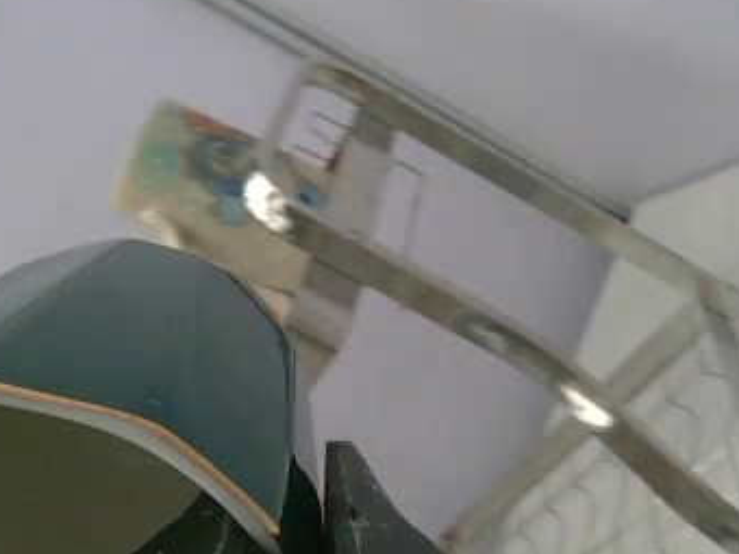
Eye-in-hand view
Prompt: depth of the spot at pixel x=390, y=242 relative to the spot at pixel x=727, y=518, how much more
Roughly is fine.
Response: 56 cm

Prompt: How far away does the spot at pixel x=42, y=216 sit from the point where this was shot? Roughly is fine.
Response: 86 cm

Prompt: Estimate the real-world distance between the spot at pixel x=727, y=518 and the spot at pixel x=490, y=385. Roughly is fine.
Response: 56 cm

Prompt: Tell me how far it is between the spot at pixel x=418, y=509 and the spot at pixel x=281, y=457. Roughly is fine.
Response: 84 cm

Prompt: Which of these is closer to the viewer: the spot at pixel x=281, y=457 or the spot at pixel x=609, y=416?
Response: the spot at pixel x=281, y=457

